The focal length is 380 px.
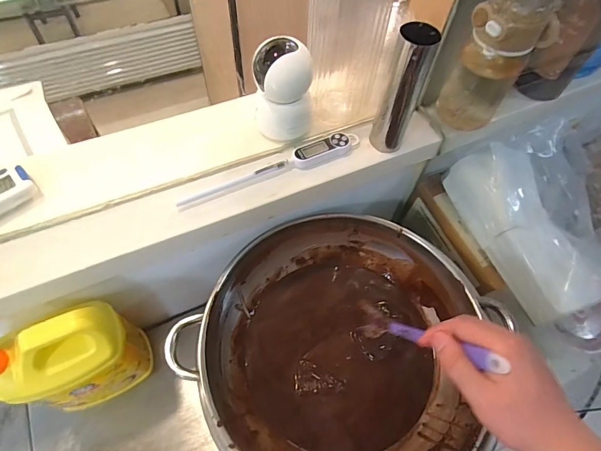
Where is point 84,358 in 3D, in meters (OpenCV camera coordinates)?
(-0.251, 0.155, 0.439)

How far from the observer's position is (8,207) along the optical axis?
426 millimetres

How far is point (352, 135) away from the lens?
0.51m

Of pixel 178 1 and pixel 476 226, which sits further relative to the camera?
pixel 178 1

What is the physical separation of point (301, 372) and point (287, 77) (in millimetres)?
383

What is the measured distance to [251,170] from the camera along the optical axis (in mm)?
472

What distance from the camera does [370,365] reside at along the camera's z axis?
0.53 meters

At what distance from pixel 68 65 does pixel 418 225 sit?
87.95 inches

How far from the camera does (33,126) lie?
907mm

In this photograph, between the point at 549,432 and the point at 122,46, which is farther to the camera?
the point at 122,46

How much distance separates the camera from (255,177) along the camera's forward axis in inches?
18.37

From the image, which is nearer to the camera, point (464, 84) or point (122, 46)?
point (464, 84)

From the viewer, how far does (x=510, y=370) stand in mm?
304

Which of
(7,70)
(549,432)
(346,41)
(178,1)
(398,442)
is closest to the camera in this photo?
(549,432)

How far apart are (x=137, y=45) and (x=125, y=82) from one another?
22.8cm

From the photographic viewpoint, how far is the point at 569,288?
493mm

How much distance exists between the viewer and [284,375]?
0.51 m

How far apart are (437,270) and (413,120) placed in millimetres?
217

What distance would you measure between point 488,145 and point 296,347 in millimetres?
403

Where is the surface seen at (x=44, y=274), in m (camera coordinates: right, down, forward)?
(-0.288, 0.055, 0.424)

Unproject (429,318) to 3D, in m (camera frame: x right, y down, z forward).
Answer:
(0.189, 0.136, 0.551)

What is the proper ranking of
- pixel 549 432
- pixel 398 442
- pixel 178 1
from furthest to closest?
pixel 178 1 > pixel 398 442 > pixel 549 432

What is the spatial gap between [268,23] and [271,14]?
28mm
